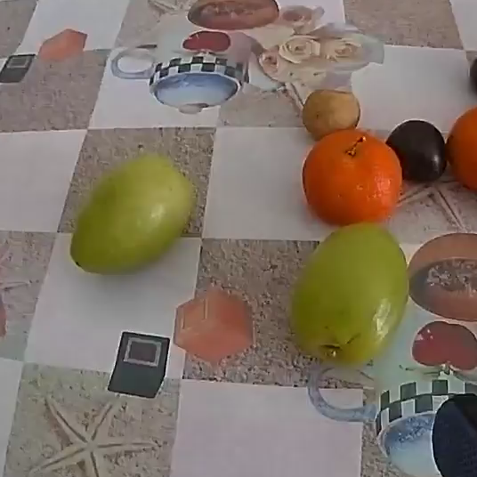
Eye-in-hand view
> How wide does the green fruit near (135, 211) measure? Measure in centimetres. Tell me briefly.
Measured across, the green fruit near (135, 211) comes to 3.7 cm.
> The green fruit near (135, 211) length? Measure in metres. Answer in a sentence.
The actual length of the green fruit near (135, 211) is close to 0.053 m.
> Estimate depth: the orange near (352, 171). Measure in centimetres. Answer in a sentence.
From the lens, the orange near (352, 171) is about 19.9 cm away.
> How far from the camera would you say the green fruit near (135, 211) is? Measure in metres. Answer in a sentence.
From the lens, the green fruit near (135, 211) is about 0.202 m away.
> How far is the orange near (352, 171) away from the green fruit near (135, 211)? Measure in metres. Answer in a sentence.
The real-world distance between the orange near (352, 171) and the green fruit near (135, 211) is approximately 0.082 m.
